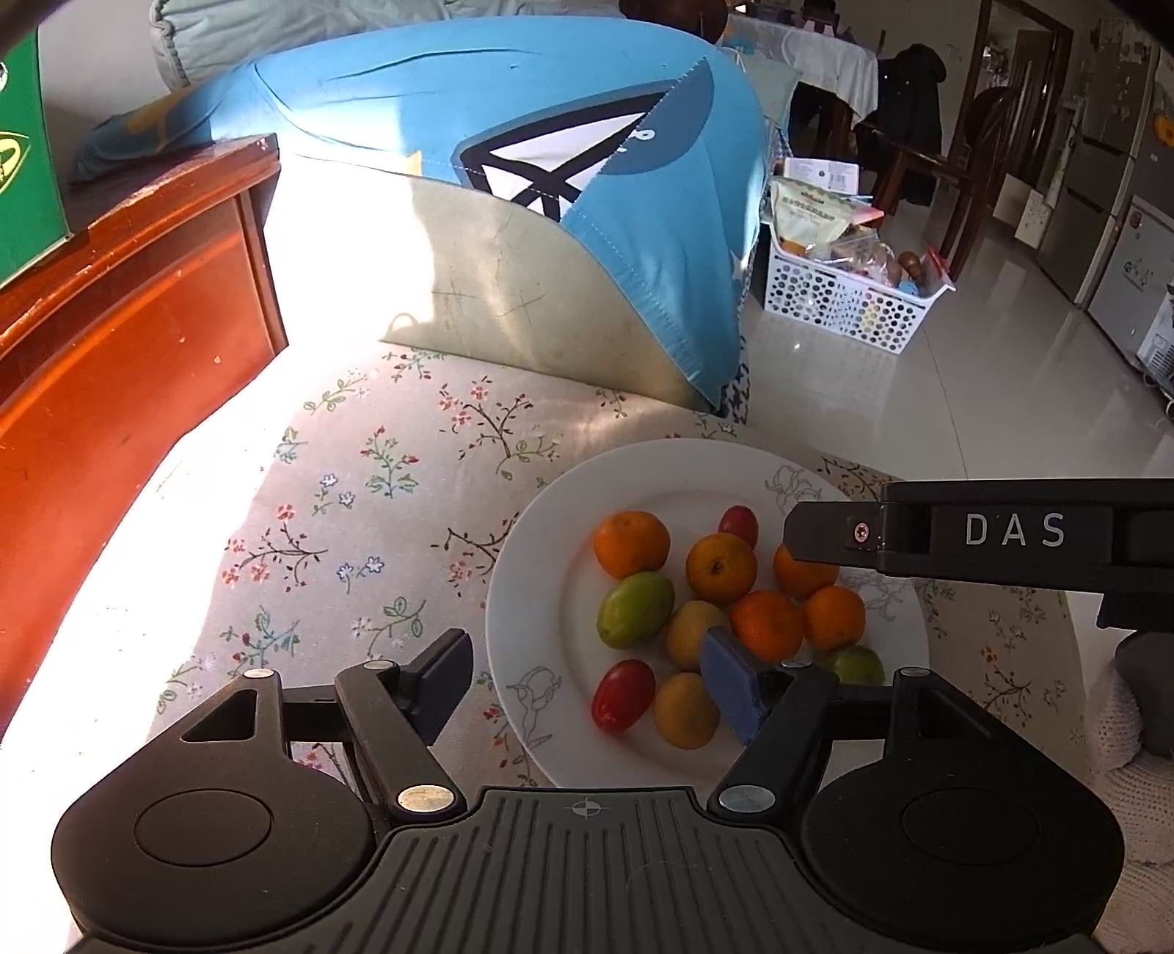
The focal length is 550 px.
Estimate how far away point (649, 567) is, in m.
0.23
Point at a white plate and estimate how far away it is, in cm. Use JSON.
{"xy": [548, 588], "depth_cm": 23.3}
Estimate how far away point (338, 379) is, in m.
0.32
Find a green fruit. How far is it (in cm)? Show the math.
Pixel: (637, 607)
Edge pixels: (607, 644), (664, 577)
Span in the image = √((664 − 607)² + (644 − 577)²) = 88 px
True span ≈ 3.5 cm
Distance = focal length × true span / span in the image = 550 × 3.5 / 88 = 21.9 cm
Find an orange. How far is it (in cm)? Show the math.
Pixel: (719, 564)
Edge pixels: (692, 589), (749, 547)
Span in the image = √((749 − 692)² + (589 − 547)²) = 71 px
True span ≈ 3.0 cm
Distance = focal length × true span / span in the image = 550 × 3.0 / 71 = 23.2 cm
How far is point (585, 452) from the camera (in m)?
0.30
